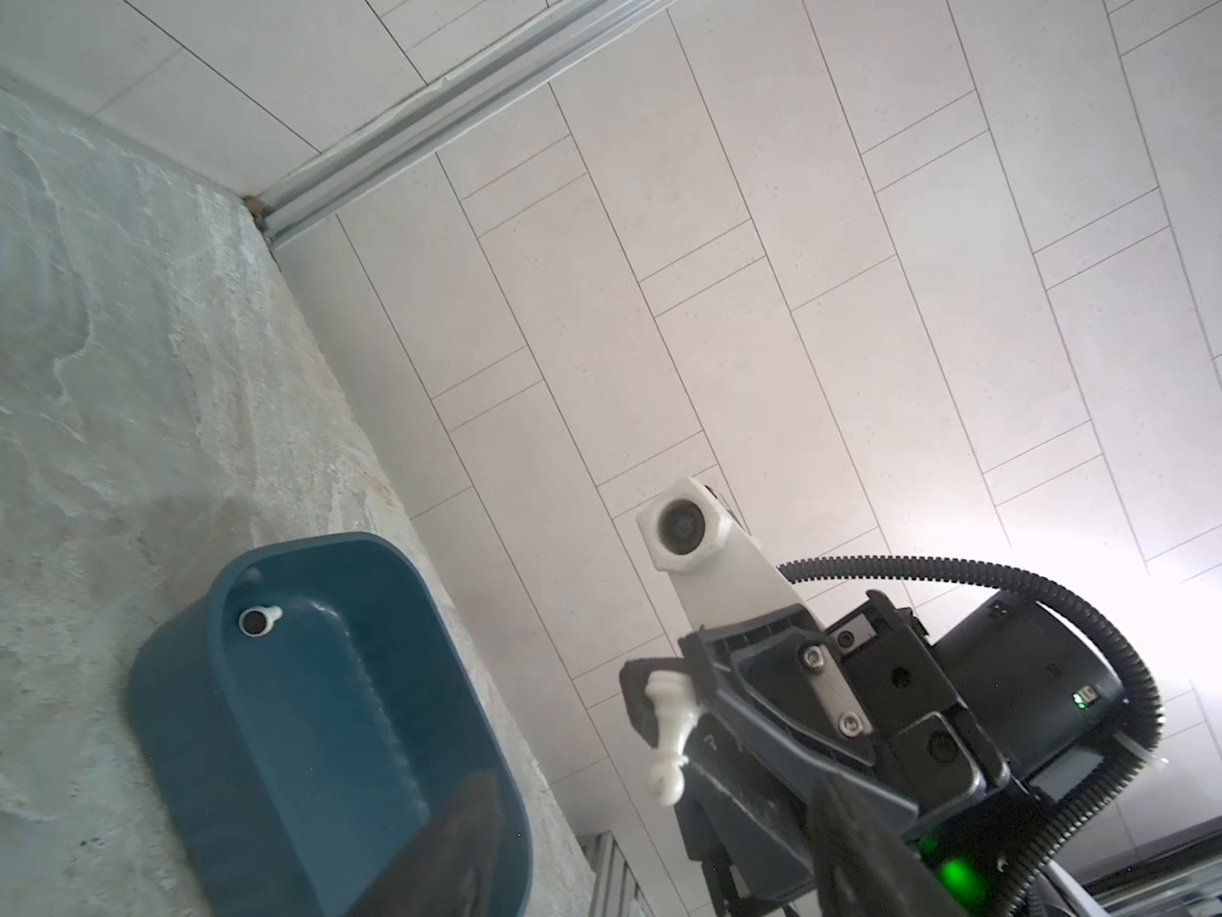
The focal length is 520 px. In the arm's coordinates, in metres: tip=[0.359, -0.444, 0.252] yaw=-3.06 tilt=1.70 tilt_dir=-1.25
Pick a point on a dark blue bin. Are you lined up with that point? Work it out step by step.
Dark blue bin: pixel (172, 713)
Spot straight below the gripper: below the image
Error right in the image ≈ -0.047 m
Error up in the image ≈ 0.123 m
Image right, in the arm's axes = (cos(yaw), sin(yaw)) = (cos(-3.06), sin(-3.06)) = (-0.997, -0.082)
Image up, in the arm's axes = (-sin(yaw), cos(yaw)) = (0.082, -0.997)
Move = error right × image right + error up × image up = -0.047 × (-0.997, -0.082) + 0.123 × (0.082, -0.997) = (0.057, -0.119) m
New position = tip + move = (0.359, -0.444) + (0.057, -0.119) = (0.416, -0.563) m
Length of the move = √(0.057² + (-0.119)²) = 0.132 m
Lined up (within 0.02 m)? 0.132 ≥ 0.02, so no
